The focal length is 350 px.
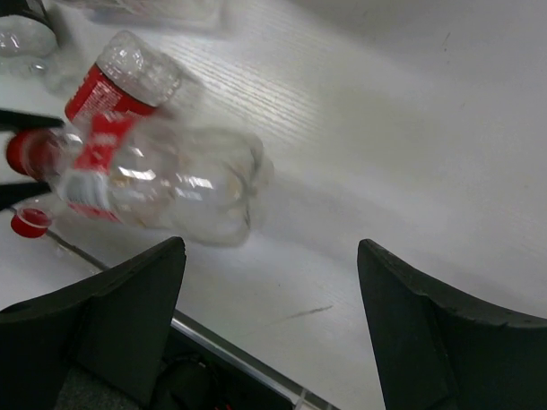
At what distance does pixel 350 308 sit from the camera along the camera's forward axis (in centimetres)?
32.6

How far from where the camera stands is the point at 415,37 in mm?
289

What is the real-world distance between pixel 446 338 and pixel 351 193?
25.2cm

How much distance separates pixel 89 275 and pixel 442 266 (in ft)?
1.183

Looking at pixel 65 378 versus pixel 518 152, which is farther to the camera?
pixel 518 152

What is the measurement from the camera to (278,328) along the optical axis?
1.133ft

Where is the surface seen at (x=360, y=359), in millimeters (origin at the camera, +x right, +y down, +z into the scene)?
(82, 145, 327)

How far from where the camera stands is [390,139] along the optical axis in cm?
30.2

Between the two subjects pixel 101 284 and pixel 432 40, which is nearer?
pixel 101 284

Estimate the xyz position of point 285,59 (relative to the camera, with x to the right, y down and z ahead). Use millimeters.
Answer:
(11, -133, 318)

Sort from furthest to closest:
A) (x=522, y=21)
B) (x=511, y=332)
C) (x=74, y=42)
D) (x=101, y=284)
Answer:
(x=74, y=42), (x=522, y=21), (x=101, y=284), (x=511, y=332)

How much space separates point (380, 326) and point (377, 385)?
255 millimetres

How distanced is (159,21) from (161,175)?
0.248m

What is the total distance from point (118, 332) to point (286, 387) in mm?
294

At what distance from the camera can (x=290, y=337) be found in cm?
34.3

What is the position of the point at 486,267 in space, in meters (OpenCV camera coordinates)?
(0.181, 0.053, 0.292)

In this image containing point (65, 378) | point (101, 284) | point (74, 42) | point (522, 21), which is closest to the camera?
point (65, 378)

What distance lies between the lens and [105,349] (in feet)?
0.281

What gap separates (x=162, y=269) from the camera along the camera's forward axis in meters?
0.124

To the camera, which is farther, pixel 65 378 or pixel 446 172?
pixel 446 172

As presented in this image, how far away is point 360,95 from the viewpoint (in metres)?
0.305

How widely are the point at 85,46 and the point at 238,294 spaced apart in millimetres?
302

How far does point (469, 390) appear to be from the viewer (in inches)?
2.48
